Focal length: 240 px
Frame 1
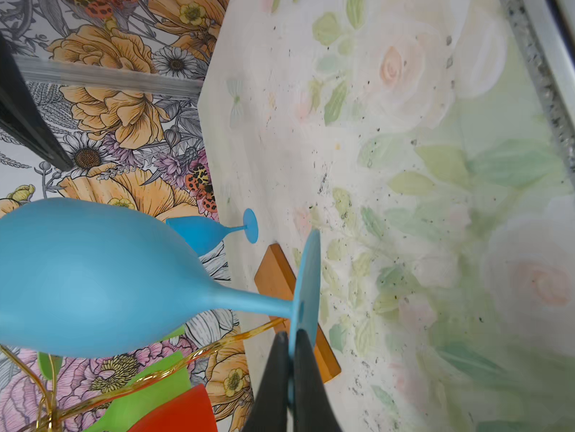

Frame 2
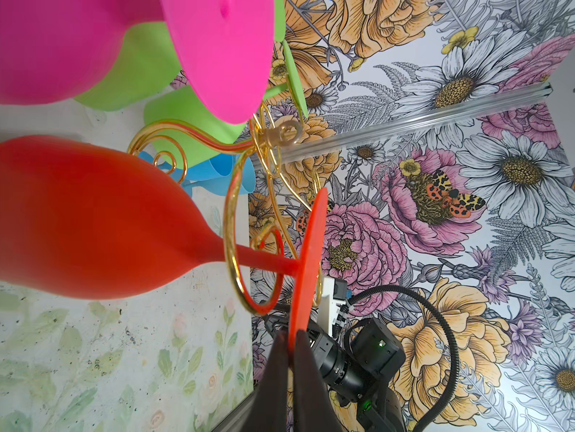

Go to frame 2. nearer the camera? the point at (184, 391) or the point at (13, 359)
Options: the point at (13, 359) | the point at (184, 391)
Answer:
the point at (13, 359)
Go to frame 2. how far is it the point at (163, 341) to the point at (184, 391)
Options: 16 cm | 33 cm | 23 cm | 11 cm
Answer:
11 cm
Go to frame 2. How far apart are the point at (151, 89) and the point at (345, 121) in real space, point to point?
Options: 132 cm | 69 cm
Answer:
69 cm
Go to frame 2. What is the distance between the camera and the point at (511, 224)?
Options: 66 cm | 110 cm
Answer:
66 cm
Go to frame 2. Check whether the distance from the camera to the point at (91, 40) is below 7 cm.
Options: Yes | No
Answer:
No
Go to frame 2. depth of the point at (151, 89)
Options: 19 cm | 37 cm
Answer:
19 cm
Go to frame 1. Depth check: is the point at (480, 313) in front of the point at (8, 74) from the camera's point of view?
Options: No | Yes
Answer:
No
